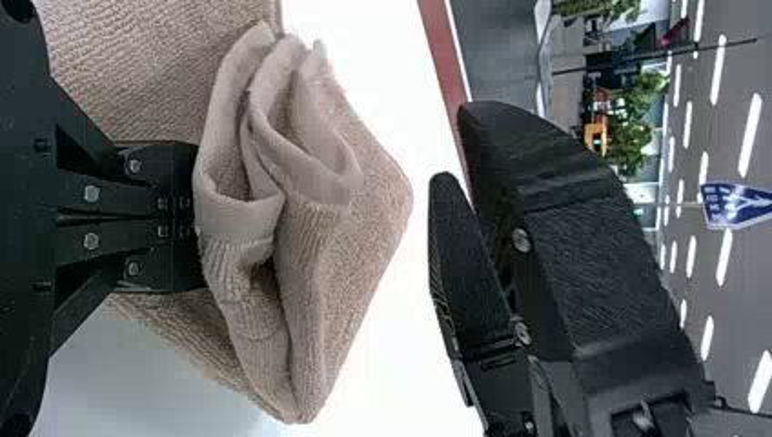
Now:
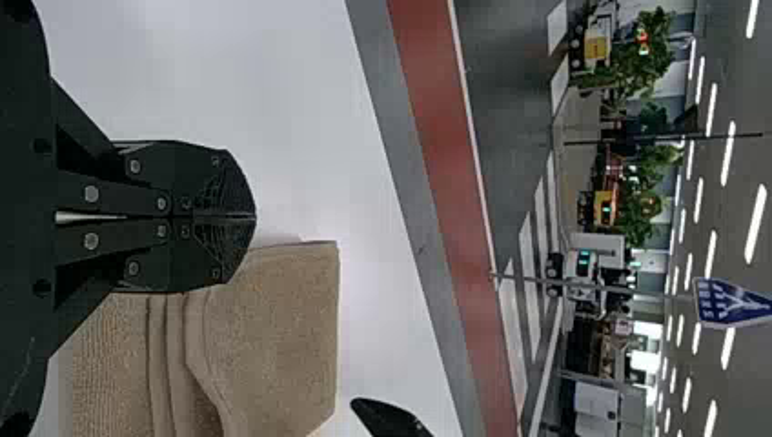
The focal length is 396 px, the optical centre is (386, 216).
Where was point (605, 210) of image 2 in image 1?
[596, 142]
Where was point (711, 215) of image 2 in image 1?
[701, 137]
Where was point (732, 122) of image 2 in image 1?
[722, 35]
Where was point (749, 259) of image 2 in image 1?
[743, 173]
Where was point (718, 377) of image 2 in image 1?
[714, 294]
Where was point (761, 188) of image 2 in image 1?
[756, 98]
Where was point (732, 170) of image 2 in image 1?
[723, 85]
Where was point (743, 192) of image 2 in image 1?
[735, 107]
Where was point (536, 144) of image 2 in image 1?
[524, 77]
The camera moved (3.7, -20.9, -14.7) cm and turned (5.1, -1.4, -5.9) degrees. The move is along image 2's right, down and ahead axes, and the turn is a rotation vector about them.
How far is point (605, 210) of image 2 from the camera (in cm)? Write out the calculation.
Same point in image 1: (596, 142)
Lens distortion: small
Without the rotation = (596, 142) rotated by (-5.1, 1.4, 5.9) degrees = (611, 200)
Shift in y = 200 - 210 = -10 px
Pixels from centre = 200 - 216 = -16 px
Depth = (focal length · move down - pixels from centre · move ahead) / shift = (396 · (-20.9) - (-16) · (-14.7)) / (-10) = (-8276.4 - 235.2) / (-10) = -8511.6 / (-10) = 851.2 cm
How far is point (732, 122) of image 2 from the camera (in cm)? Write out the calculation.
Same point in image 1: (722, 35)
Lens distortion: small
Without the rotation = (722, 35) rotated by (-5.1, 1.4, 5.9) degrees = (743, 108)
Shift in y = 108 - 122 = -14 px
Pixels from centre = 108 - 216 = -108 px
Depth = (focal length · move down - pixels from centre · move ahead) / shift = (396 · (-20.9) - (-108) · (-14.7)) / (-14) = (-8276.4 - 1587.6) / (-14) = -9864 / (-14) = 704.6 cm
